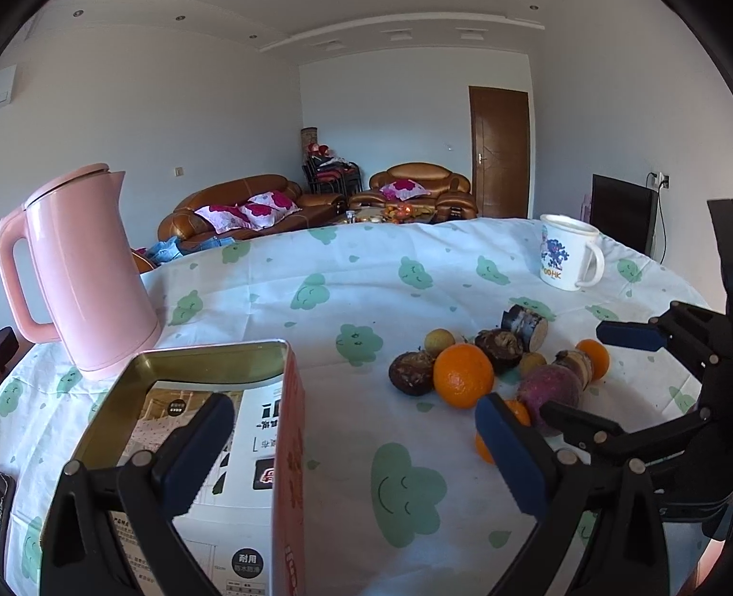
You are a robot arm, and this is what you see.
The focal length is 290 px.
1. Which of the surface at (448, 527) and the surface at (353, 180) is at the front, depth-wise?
The surface at (448, 527)
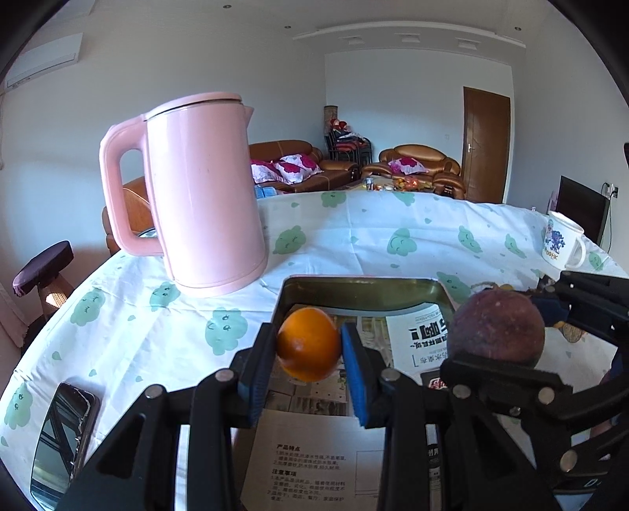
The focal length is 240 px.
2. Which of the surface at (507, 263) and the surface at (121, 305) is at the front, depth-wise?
The surface at (121, 305)
